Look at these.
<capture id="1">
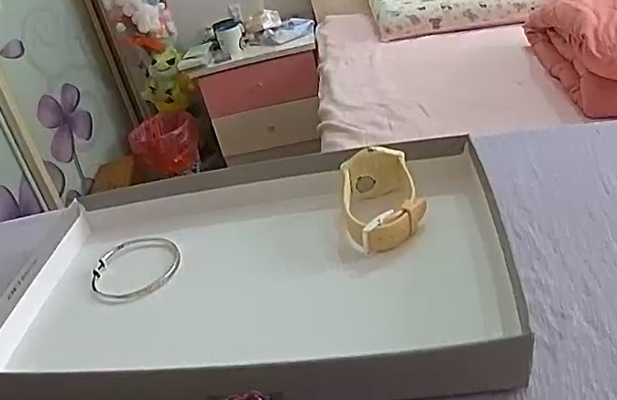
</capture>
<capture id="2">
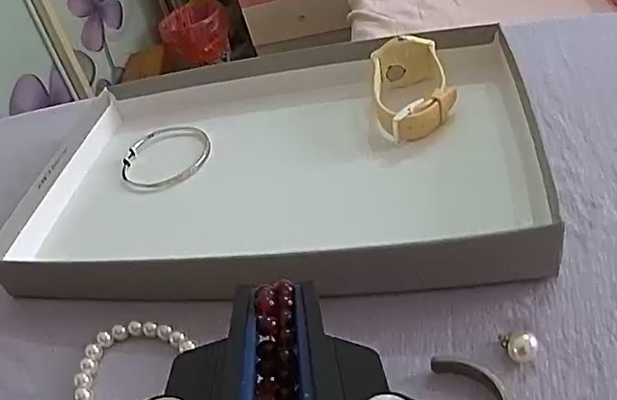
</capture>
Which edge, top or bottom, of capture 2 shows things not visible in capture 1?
bottom
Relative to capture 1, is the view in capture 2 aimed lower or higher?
lower
